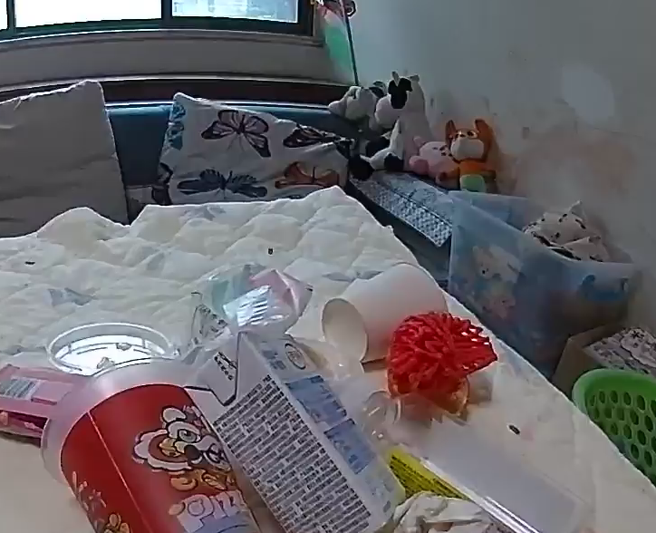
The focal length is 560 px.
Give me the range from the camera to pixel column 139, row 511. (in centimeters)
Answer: around 19.1 centimeters
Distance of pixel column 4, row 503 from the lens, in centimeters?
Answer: around 24.4 centimeters
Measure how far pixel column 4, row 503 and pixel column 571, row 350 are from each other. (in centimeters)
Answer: around 104.1 centimeters
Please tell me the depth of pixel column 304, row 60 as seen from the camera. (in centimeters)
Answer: around 252.7 centimeters
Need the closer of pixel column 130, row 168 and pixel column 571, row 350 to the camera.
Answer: pixel column 571, row 350
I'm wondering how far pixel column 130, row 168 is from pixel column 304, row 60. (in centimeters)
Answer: around 120.8 centimeters
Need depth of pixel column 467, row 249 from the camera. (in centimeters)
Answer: around 134.2 centimeters
